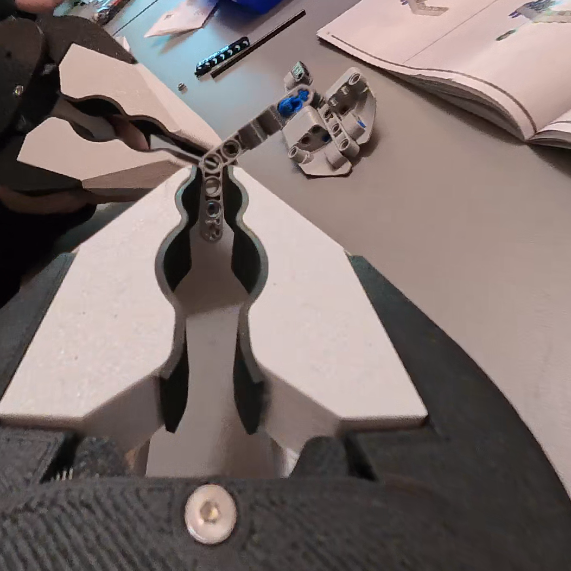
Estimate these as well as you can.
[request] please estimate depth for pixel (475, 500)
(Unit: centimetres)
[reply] It's roughly 6.5 centimetres from the lens.
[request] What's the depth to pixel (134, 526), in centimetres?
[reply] 5.2 centimetres or so.
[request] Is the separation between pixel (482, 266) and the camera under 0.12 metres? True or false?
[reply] False.
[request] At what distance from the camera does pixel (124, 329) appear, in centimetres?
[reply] The depth is 7.5 centimetres.
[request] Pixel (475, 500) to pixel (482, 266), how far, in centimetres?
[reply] About 12.1 centimetres, straight-line.
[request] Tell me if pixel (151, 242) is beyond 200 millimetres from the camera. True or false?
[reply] False.
